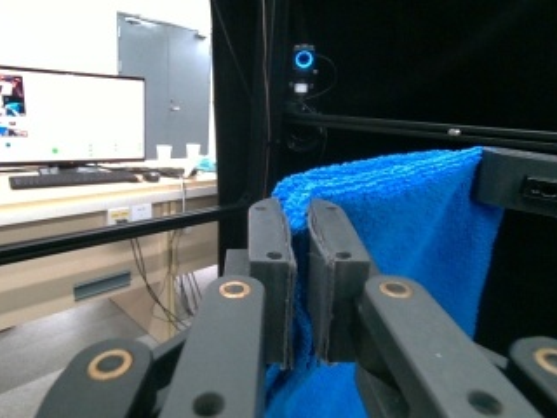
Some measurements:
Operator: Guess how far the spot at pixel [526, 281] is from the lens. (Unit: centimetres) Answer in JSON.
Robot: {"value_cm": 99.2}
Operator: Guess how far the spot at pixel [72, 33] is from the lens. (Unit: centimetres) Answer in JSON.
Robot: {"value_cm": 298.5}
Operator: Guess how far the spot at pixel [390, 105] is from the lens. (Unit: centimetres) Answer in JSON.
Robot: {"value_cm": 113.8}
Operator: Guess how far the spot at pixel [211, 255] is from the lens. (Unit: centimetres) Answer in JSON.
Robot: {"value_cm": 169.5}
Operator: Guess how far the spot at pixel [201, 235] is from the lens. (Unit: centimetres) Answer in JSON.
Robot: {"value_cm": 162.3}
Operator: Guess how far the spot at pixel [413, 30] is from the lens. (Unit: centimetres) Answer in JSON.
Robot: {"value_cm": 105.6}
